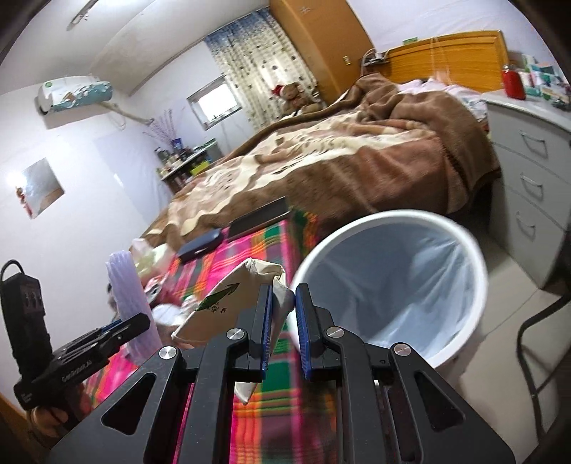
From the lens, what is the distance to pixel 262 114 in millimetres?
2338

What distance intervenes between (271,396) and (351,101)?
1596 millimetres

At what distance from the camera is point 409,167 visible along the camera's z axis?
0.543 meters

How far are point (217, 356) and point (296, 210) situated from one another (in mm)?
462

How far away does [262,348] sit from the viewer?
7.1 cm

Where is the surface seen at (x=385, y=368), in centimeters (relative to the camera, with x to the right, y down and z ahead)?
(3.7, 4.6, 6.1)

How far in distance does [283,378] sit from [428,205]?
24.42 inches

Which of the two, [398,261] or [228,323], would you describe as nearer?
[228,323]

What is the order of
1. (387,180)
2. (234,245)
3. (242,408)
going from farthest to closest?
(387,180)
(234,245)
(242,408)

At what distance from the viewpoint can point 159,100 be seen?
2.158 meters

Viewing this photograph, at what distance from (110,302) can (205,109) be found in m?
2.536

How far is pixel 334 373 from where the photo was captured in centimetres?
6.3

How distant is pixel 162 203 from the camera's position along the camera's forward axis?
224.6 centimetres

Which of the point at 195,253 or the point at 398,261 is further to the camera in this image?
the point at 195,253

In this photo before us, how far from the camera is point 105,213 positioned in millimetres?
1451

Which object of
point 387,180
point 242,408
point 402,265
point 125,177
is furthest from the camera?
point 125,177

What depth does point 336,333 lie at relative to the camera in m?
0.076

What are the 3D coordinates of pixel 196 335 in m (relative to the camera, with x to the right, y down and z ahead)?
(-0.055, 0.065, 0.129)

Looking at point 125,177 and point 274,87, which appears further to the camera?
point 274,87

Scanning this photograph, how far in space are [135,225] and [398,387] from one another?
2.235m

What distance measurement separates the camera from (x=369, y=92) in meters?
1.154

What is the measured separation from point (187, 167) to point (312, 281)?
2.658m

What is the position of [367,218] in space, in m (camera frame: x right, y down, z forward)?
(0.131, -0.028, 0.313)
